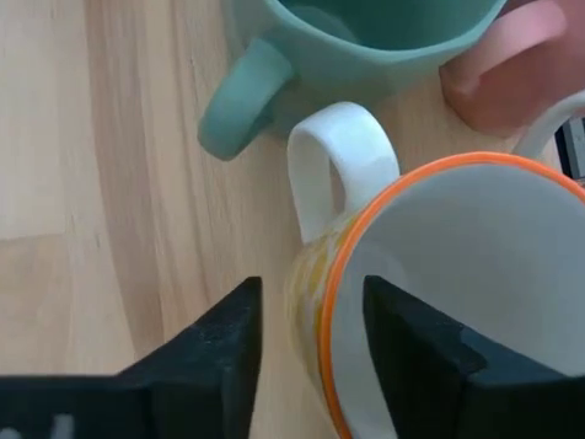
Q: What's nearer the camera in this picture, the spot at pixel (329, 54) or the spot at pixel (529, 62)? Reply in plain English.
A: Going with the spot at pixel (329, 54).
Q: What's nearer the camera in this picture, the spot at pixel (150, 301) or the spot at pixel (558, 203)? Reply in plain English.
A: Going with the spot at pixel (558, 203).
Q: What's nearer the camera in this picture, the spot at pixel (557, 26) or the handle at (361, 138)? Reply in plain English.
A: Going with the handle at (361, 138).
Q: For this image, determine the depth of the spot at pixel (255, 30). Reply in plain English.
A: About 0.110 metres.
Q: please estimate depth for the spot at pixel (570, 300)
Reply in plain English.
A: Roughly 0.108 metres.
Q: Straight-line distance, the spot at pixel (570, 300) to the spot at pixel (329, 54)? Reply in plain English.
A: Looks like 0.092 metres.
